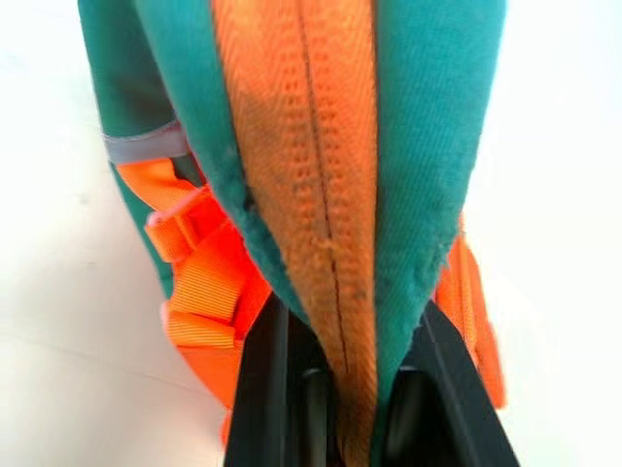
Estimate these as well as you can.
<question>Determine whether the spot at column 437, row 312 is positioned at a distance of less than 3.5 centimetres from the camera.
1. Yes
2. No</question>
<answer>2</answer>
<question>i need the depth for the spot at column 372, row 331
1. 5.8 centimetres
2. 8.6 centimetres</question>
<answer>1</answer>
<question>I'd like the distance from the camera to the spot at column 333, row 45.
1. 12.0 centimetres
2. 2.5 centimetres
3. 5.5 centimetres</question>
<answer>3</answer>
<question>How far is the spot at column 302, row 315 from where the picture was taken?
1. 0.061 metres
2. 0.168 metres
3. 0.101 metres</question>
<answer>1</answer>
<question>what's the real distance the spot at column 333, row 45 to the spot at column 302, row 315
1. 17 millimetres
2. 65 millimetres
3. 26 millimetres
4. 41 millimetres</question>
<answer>4</answer>
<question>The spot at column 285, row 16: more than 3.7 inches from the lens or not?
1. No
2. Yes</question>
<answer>1</answer>
